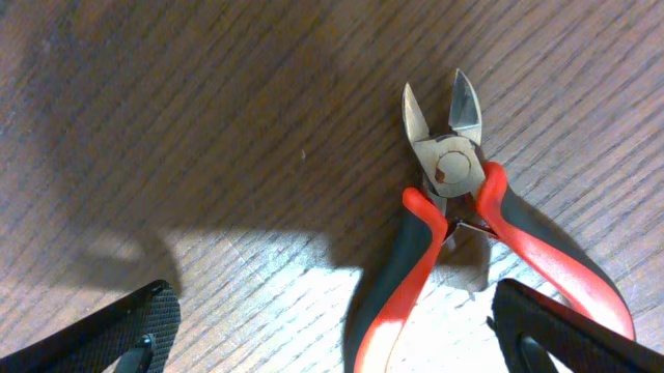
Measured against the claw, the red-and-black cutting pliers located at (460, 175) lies right.
